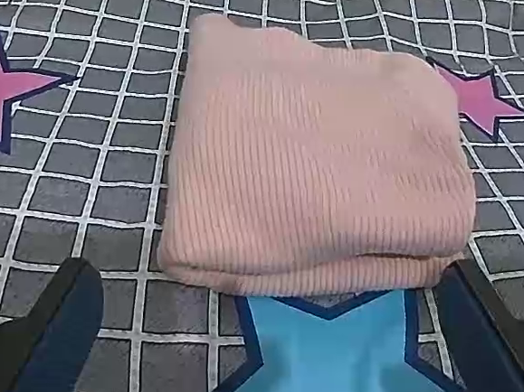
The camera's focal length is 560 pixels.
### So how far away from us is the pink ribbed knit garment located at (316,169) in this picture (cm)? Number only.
31.0

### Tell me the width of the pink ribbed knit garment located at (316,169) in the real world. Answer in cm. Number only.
17.8

